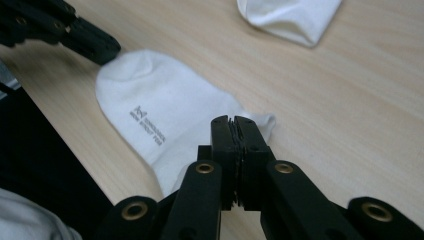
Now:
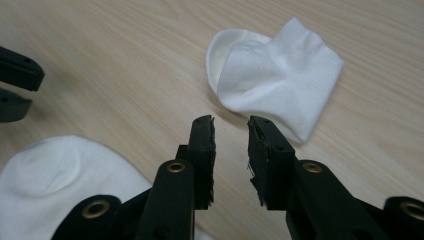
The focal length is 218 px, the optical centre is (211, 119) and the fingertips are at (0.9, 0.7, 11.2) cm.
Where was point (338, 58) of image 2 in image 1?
out of view
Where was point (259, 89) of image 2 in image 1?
[278, 10]
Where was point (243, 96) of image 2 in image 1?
[266, 16]
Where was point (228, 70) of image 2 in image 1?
out of view
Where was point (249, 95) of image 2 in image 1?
[271, 14]
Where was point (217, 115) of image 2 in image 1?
[245, 33]
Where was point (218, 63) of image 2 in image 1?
out of view
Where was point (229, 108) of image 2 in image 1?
[255, 25]
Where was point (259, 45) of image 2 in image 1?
out of view
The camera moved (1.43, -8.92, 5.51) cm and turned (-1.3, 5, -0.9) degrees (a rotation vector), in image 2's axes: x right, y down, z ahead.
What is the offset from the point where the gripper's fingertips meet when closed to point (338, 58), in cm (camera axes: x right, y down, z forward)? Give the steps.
Match in image 1: out of view, so can't triangulate
Estimated depth ≈ 16.9 cm
Right of the camera = (x - centre x) × depth / focal length = (338 - 211) × 16.9 / 218 = 9.8 cm
Down from the camera = (y - centre y) × depth / focal length = (58 - 119) × 16.9 / 218 = -4.7 cm
Offset = (right, down, depth) - fingertips = (9.8, -4.7, 16.9) - (0.9, 0.7, 11.2) = (8.9, -5.4, 5.7) cm
Would closing now pinch that exact spot? no
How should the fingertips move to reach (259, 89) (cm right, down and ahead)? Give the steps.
Match in image 1: (278, 10)
Lens distortion: small
Without the rotation = (278, 10) rotated by (1.3, -5, 0.9) degrees = (260, 7)
Parallax in y = 7 - 89 = -82 px
Pixels from centre = 7 - 119 = -112 px
Depth = (focal length × move down - pixels from centre × move ahead) / parallax = (218 × (-8.92) - (-112) × 5.51) / (-82) = (-1944.56 - (-617.12)) / (-82) = -1327.44 / (-82) = 16.2 cm
Right of the camera = (x - centre x) × depth / focal length = (259 - 211) × 16.2 / 218 = 3.6 cm
Down from the camera = (y - centre y) × depth / focal length = (89 - 119) × 16.2 / 218 = -2.2 cm
Offset = (right, down, depth) - fingertips = (3.6, -2.2, 16.2) - (0.9, 0.7, 11.2) = (2.7, -2.9, 5.0) cm
Would closing now pinch that exact spot? no
